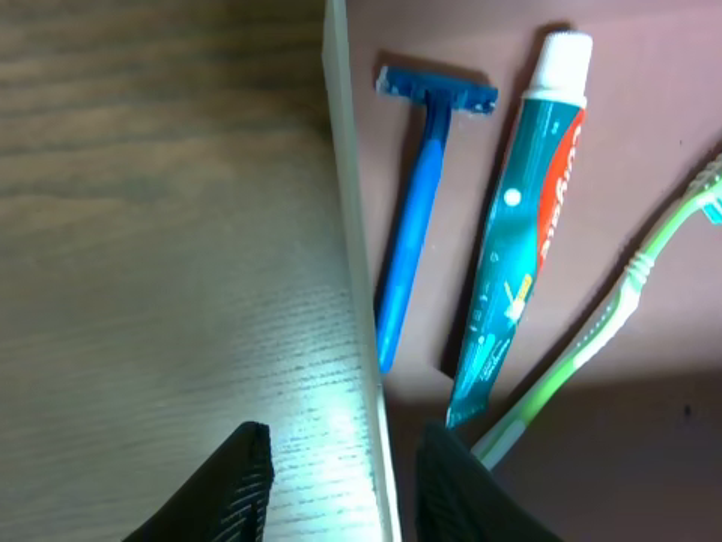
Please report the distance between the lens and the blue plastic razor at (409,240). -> about 18.8 cm
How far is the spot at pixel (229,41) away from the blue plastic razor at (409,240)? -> about 9.9 cm
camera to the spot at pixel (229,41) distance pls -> about 17.5 cm
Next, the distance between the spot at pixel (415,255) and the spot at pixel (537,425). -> about 9.6 cm
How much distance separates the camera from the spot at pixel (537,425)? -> about 21.6 cm
